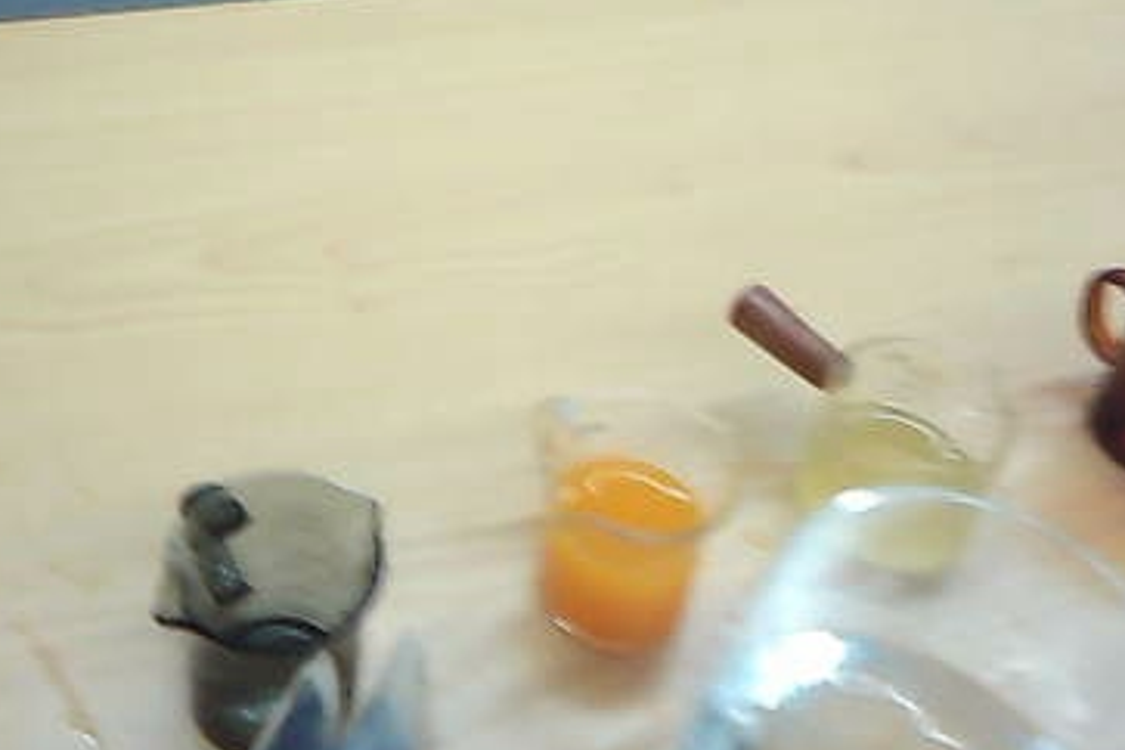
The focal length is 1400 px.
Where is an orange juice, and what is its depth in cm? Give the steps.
Position in the image: (621, 537)
Endpoints: (596, 642), (641, 462)
Apparent size = √((641 − 596)² + (642 − 462)²) = 186 px
Physical size ≈ 5.7 cm
Distance = focal length × physical size ÷ apparent size = 1400 × 5.7 ÷ 186 = 42.9 cm
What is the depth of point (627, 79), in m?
0.70
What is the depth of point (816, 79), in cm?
72.1
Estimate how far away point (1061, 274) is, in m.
0.61
